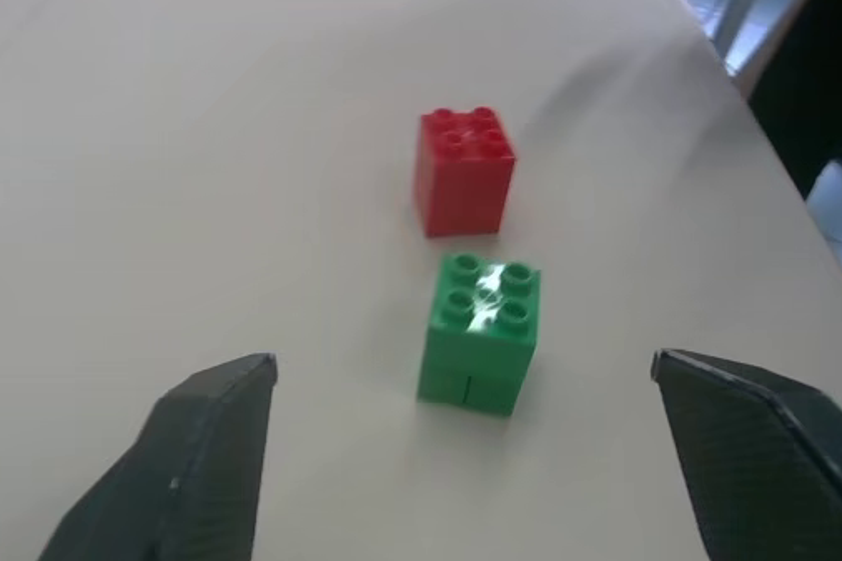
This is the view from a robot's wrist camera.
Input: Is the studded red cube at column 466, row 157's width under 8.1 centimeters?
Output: yes
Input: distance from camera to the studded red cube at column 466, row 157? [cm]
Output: 22.8 centimeters
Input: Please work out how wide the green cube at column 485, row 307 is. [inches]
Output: 1.1 inches
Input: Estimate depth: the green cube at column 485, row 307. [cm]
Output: 18.4 centimeters
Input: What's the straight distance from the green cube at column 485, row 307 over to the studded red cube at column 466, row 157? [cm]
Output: 6.9 centimeters
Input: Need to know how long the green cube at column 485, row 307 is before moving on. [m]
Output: 0.042 meters
